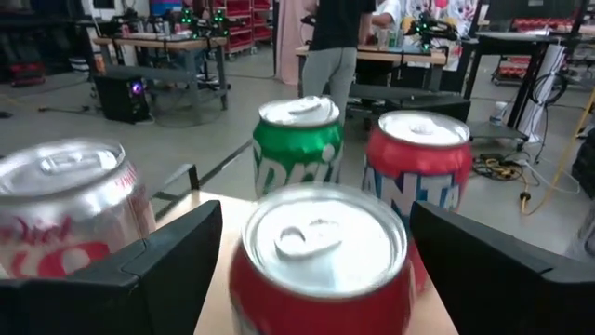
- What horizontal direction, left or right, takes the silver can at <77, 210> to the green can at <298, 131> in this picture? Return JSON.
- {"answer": "right"}
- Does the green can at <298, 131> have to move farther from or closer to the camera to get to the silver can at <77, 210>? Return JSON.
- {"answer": "closer"}
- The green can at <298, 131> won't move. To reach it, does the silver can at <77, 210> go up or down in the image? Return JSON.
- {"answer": "up"}
